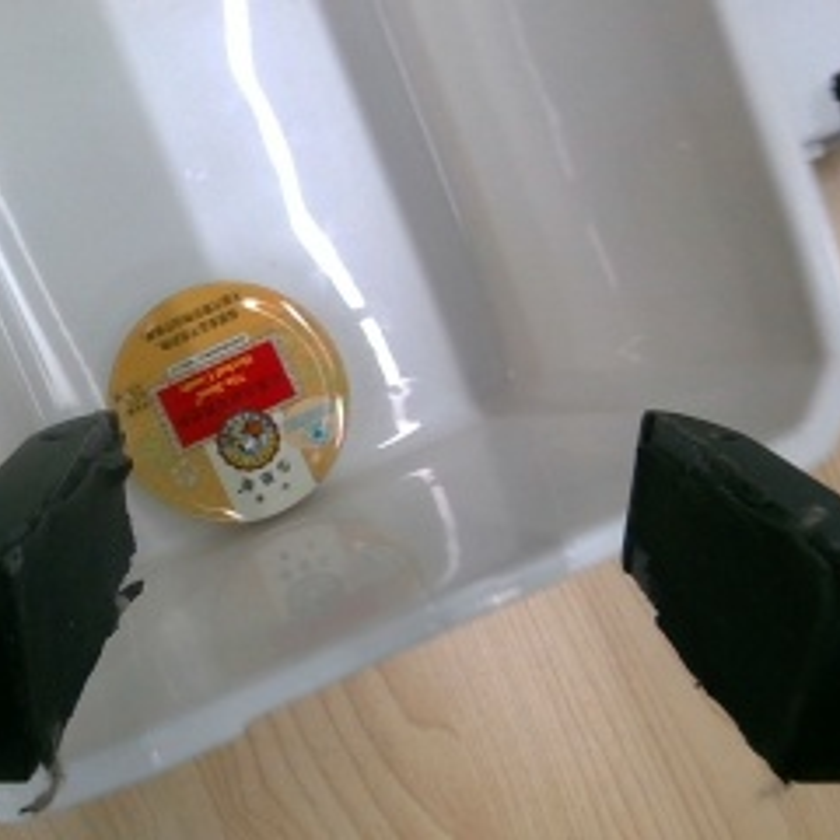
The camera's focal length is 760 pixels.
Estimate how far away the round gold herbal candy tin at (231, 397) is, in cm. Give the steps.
Actual size ≈ 7.0 cm
Edge pixels: (199, 289), (267, 517)
Size in the image = √((267 - 199)² + (517 - 289)²) = 238 px
Depth = focal length × actual size / size in the image = 760 × 7.0 / 238 = 22.4 cm
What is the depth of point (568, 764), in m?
0.265
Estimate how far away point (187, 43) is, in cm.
24.0
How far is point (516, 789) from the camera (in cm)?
26.3
